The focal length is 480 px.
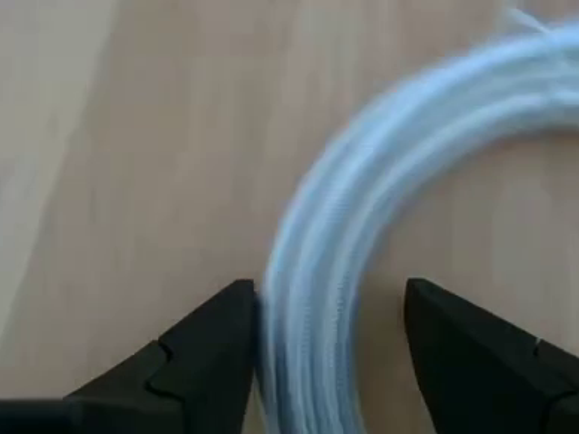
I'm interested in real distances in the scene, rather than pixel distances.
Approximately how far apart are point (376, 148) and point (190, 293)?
4.5 cm

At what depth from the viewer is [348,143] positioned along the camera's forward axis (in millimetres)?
95

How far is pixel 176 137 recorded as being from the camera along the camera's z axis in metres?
0.090

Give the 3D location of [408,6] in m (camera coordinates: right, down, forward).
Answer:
(0.023, -0.041, 0.095)

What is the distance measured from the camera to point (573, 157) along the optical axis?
0.102 metres

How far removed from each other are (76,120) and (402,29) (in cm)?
6.5

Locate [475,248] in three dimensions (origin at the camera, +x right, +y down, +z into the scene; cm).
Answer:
(3.8, 0.6, 9.9)

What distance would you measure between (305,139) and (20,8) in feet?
0.198

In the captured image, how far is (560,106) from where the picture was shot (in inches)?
3.86

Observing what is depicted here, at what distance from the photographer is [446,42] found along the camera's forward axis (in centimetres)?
9.8

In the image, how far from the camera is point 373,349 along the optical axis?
0.096 metres

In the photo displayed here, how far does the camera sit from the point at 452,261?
99 millimetres

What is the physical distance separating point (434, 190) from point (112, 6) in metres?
0.074

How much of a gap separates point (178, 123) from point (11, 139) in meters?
0.031

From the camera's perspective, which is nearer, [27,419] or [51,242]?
[27,419]

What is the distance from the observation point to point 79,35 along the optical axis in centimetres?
9.1

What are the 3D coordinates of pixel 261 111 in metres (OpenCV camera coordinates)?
(-0.005, -0.020, 0.093)

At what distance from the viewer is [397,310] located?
0.323ft

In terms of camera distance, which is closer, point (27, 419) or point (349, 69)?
point (27, 419)

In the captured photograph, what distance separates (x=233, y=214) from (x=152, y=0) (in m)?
0.044

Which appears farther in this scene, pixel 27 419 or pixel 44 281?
pixel 44 281
